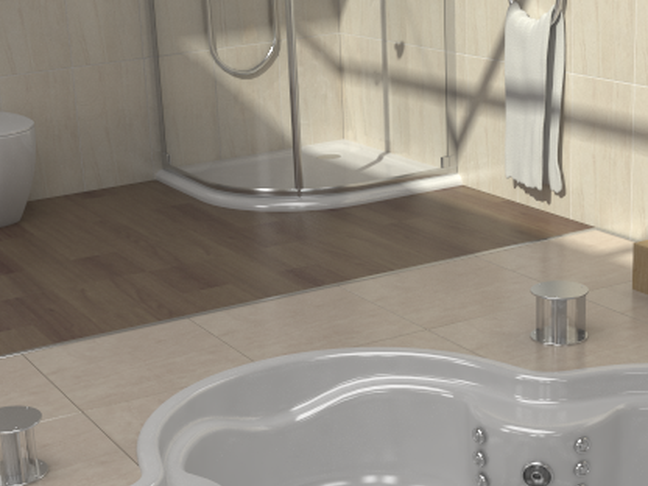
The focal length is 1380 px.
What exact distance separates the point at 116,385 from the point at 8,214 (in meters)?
1.74

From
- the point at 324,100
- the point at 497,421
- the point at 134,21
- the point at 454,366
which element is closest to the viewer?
the point at 497,421

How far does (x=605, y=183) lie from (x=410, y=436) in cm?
143

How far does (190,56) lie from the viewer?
5.24 meters

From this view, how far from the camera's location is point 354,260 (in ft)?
14.6

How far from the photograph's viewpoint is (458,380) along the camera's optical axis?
3527mm

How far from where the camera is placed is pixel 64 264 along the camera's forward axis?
4.57 meters

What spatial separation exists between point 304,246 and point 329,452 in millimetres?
1168

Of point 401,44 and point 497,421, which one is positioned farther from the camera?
point 401,44

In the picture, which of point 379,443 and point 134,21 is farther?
point 134,21

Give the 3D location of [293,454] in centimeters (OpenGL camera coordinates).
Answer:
(-8, -55, -357)

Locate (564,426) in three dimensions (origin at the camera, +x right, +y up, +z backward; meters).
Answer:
(0.56, -0.43, -3.25)

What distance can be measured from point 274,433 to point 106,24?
8.08 ft

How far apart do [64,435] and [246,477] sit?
0.53m

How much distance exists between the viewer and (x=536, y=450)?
3252mm

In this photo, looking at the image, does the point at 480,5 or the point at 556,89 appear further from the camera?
the point at 480,5

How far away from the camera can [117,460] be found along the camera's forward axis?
120 inches

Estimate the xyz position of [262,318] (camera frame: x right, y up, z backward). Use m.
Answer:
(-0.18, -0.22, -3.95)

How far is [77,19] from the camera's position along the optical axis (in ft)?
17.7

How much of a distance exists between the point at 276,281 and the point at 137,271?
486 millimetres

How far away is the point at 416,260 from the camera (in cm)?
442

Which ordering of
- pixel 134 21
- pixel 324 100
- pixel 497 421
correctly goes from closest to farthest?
pixel 497 421 < pixel 324 100 < pixel 134 21

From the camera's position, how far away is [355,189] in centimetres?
515
